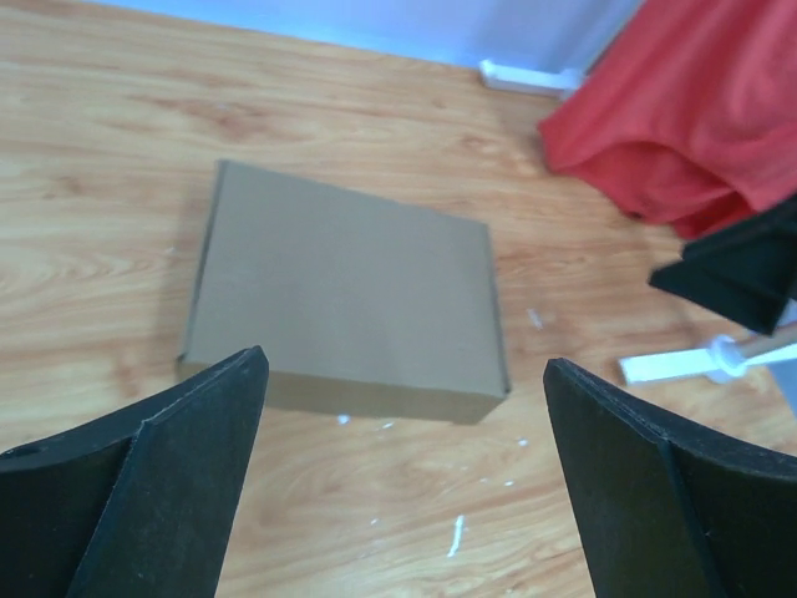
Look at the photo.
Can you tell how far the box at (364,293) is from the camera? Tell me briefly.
Approximately 40.2 centimeters.
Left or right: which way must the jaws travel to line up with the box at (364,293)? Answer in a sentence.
For the box at (364,293), it's left.
